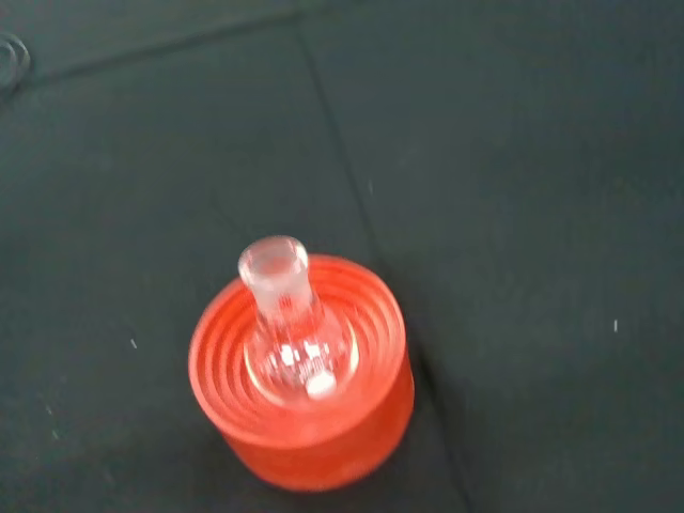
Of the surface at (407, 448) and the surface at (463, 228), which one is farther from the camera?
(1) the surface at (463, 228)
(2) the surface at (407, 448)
(1) the surface at (463, 228)
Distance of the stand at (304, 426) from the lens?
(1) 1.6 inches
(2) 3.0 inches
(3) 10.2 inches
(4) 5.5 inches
(3) 10.2 inches
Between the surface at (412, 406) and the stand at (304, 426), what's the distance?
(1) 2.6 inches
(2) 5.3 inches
(1) 2.6 inches
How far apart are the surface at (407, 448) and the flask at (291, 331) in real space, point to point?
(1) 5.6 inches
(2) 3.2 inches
(2) 3.2 inches
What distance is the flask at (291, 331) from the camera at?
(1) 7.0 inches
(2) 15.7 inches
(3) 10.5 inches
(3) 10.5 inches
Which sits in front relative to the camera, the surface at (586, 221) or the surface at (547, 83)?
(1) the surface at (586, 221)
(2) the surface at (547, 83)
(1) the surface at (586, 221)
